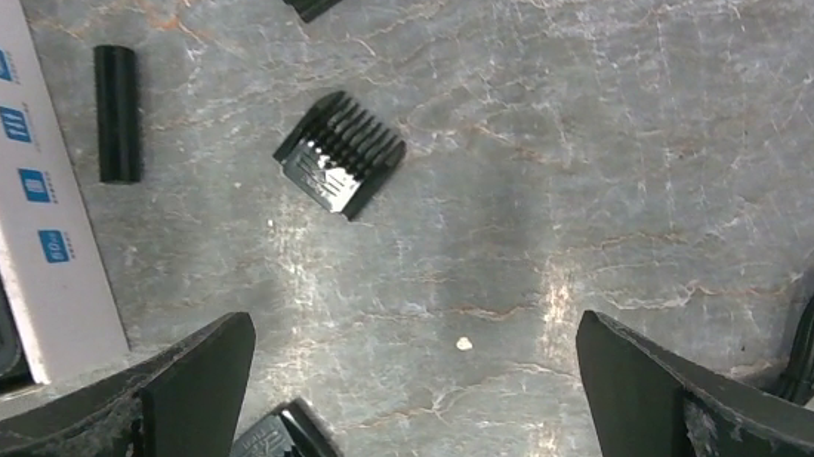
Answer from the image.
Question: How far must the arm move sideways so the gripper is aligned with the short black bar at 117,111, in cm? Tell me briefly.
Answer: About 14 centimetres left.

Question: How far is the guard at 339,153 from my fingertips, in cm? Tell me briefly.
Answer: 14 centimetres away.

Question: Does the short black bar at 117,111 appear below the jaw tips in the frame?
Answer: No.

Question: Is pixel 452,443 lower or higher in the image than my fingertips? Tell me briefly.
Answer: In the image, pixel 452,443 appears lower than the fingertips.

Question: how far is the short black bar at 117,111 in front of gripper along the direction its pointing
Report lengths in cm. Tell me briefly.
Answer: About 15 centimetres.

